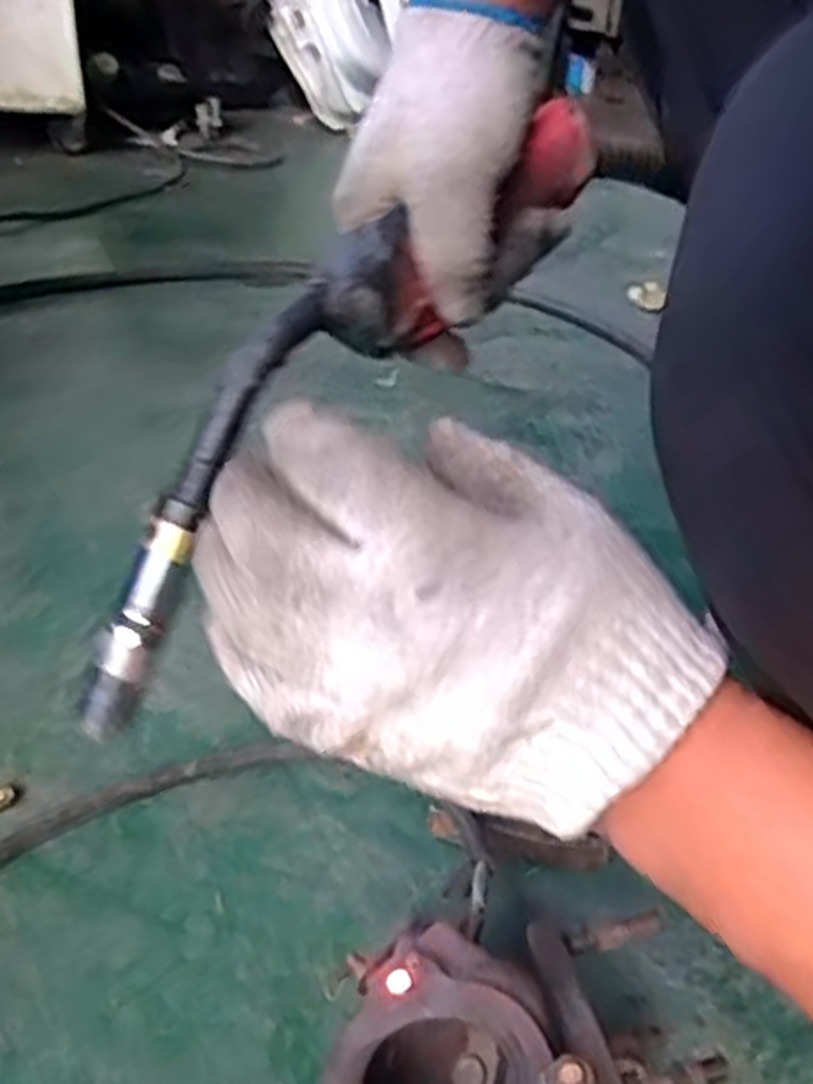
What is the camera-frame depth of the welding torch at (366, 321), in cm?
43.3
